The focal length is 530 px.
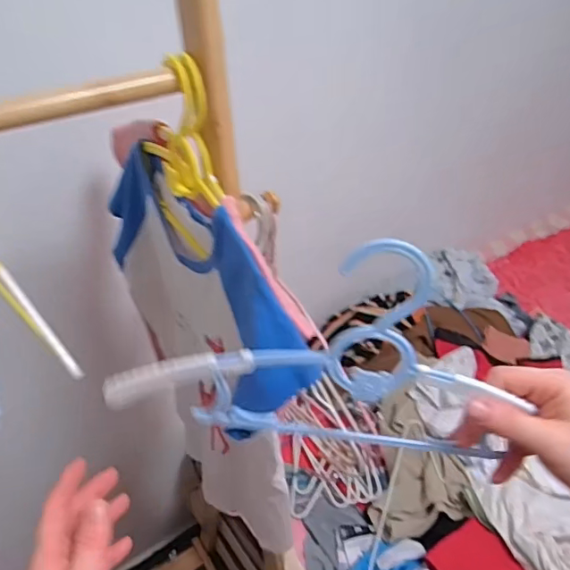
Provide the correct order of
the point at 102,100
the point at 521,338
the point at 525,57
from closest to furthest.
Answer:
1. the point at 102,100
2. the point at 521,338
3. the point at 525,57

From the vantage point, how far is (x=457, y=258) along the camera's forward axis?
1423mm

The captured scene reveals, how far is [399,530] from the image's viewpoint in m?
0.969

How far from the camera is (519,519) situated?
89.3 cm

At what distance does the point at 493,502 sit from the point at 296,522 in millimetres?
368

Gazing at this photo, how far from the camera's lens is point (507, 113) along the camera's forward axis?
1872mm

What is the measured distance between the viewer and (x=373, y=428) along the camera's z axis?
1.148m

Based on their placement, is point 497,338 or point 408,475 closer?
point 408,475

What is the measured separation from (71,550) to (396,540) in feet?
2.513

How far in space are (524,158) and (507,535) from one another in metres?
1.447

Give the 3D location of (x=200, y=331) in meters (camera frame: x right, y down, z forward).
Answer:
(-0.103, 0.056, 0.649)

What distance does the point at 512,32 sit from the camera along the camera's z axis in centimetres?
167.8

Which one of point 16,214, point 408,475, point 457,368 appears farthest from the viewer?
point 457,368

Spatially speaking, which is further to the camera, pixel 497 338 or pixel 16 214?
pixel 497 338

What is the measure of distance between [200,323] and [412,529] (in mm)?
610

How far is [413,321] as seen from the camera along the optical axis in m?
1.301

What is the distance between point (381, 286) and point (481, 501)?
659mm

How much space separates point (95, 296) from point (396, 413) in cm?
68.0

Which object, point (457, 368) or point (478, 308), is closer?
point (457, 368)

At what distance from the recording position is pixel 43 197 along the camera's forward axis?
782 mm

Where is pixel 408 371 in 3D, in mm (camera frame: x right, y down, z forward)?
(80, 56, 341)

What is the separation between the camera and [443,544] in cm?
91.2

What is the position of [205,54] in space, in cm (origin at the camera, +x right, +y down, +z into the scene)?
(-6.0, -17.2, 40.1)
